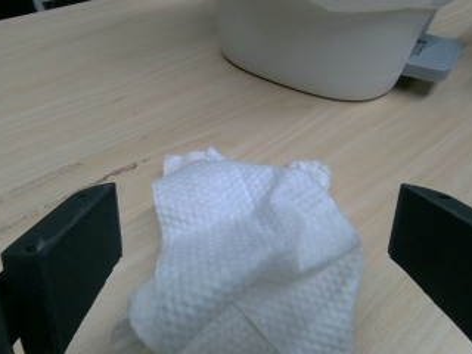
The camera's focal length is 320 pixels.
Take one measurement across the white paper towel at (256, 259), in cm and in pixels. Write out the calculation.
Physical size ~ 8.8 cm
Endpoints: (161, 248), (360, 272)
Size in the image = sqrt((360 - 161)**2 + (272 - 248)**2) = 200 px
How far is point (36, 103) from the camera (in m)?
0.267
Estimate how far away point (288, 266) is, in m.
0.121
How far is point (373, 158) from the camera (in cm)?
22.3
